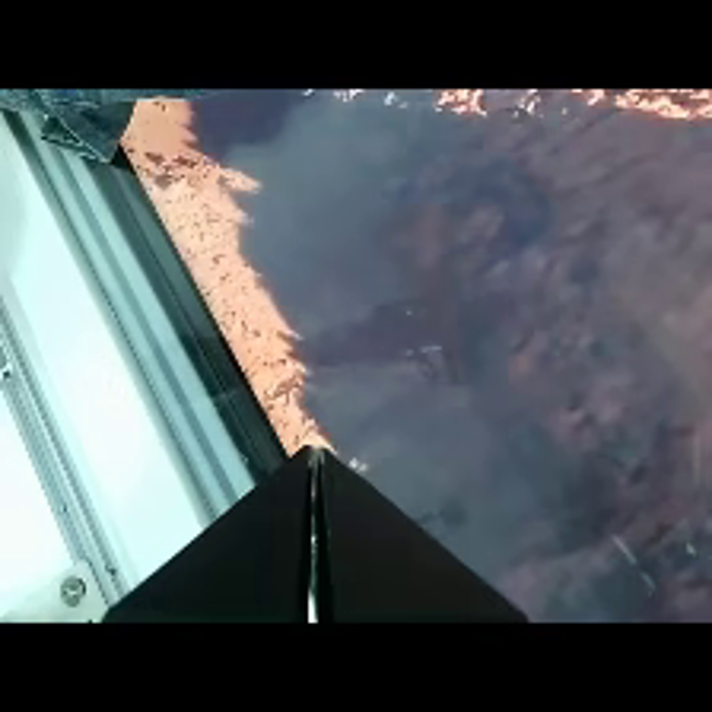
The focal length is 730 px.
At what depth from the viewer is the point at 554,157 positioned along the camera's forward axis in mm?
329

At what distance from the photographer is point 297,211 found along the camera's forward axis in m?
0.389

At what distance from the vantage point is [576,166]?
32.4 cm

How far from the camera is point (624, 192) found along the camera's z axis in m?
0.312

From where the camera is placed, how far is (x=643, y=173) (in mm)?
310
